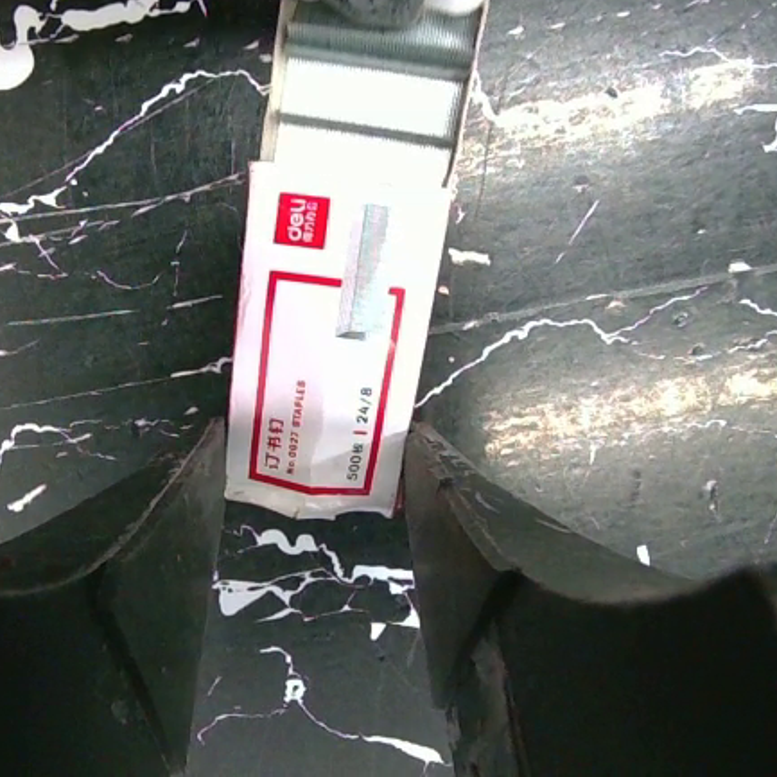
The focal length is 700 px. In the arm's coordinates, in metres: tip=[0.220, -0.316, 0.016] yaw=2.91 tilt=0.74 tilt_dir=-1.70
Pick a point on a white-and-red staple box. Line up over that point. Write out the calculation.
White-and-red staple box: pixel (329, 349)
Where the gripper would land: (313, 443)
Gap right in the image: about 0.004 m
Gap up in the image: about 0.022 m
Image right, in the arm's axes = (cos(yaw), sin(yaw)) = (cos(2.91), sin(2.91)) = (-0.973, 0.230)
Image up, in the arm's axes = (-sin(yaw), cos(yaw)) = (-0.230, -0.973)
Move = gap right * image right + gap up * image up = 0.004 * (-0.973, 0.230) + 0.022 * (-0.230, -0.973) = (-0.009, -0.020) m
New position = tip + move = (0.220, -0.316) + (-0.009, -0.020) = (0.211, -0.336) m
Distance to move = sqrt((-0.009)^2 + (-0.020)^2) = 0.022 m
Lined up to begin with (within 0.02 m)? 0.022 >= 0.02, so no
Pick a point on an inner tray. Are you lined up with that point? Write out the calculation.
Inner tray: pixel (374, 78)
Where the gripper would land: (313, 443)
Gap right in the image: about 0.011 m
Gap up in the image: about 0.075 m
Image right, in the arm's axes = (cos(yaw), sin(yaw)) = (cos(2.91), sin(2.91)) = (-0.973, 0.230)
Image up, in the arm's axes = (-sin(yaw), cos(yaw)) = (-0.230, -0.973)
Move = gap right * image right + gap up * image up = 0.011 * (-0.973, 0.230) + 0.075 * (-0.230, -0.973) = (-0.028, -0.070) m
New position = tip + move = (0.220, -0.316) + (-0.028, -0.070) = (0.192, -0.386) m
Distance to move = sqrt((-0.028)^2 + (-0.070)^2) = 0.075 m
Lined up (within 0.02 m)? 0.075 >= 0.02, so no
